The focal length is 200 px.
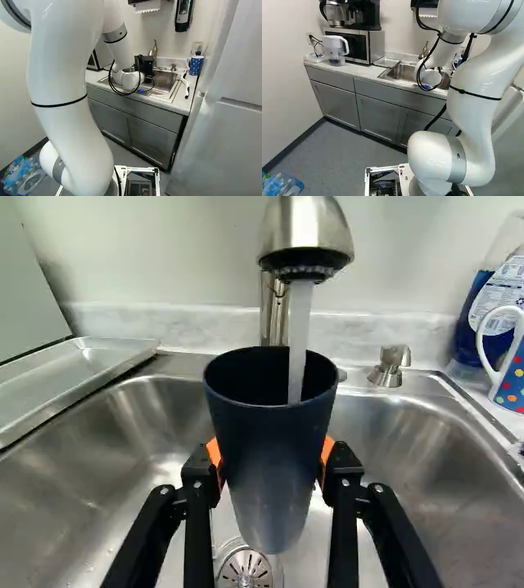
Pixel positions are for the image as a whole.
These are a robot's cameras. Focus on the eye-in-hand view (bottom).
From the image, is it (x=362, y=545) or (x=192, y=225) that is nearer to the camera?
(x=362, y=545)

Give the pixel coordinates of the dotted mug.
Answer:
(511,380)

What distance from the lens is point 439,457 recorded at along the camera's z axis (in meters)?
0.264

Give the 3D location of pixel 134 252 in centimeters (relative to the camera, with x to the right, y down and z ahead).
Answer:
(-27.4, -30.0, 38.9)

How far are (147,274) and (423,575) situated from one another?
0.572m

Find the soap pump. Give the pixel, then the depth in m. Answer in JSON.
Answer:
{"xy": [386, 368], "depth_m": 0.319}

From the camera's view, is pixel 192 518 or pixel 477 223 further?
pixel 477 223

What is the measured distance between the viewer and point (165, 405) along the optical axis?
376mm

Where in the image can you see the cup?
[266, 474]

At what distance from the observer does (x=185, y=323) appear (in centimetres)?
43.1

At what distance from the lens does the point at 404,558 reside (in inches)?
3.30

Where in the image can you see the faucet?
(307, 233)

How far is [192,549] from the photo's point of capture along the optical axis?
8.9cm

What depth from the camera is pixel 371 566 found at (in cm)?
29.3

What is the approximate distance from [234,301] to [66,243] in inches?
15.15

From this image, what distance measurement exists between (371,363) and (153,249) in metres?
0.491

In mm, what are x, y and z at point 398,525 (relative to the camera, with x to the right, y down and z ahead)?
(65, 63, 97)

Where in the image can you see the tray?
(78, 380)

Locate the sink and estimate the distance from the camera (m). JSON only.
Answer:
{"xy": [74, 482], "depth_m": 0.279}

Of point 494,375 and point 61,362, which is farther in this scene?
point 61,362

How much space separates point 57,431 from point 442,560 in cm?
54.7

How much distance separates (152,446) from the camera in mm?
397

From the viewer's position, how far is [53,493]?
0.832ft
